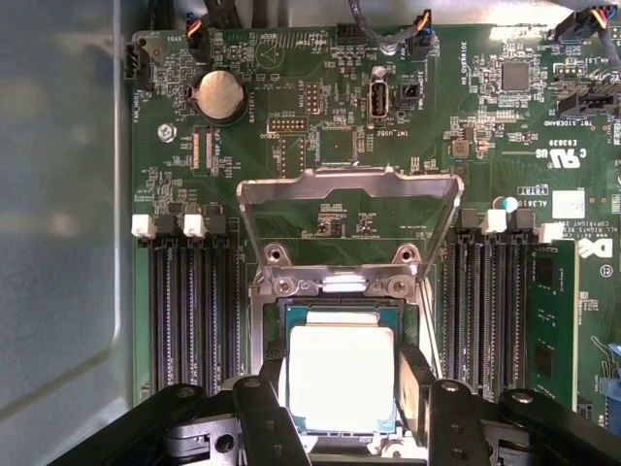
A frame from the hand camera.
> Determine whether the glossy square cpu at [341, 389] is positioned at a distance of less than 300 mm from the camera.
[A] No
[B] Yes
[B] Yes
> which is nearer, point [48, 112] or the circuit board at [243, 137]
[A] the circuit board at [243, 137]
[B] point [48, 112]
[B] point [48, 112]
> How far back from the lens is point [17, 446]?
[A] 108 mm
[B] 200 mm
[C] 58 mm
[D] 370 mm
[A] 108 mm
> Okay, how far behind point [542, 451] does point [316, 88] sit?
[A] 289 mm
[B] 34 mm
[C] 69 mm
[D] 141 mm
[C] 69 mm
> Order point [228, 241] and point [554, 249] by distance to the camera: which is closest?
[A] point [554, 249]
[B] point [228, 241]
[A] point [554, 249]
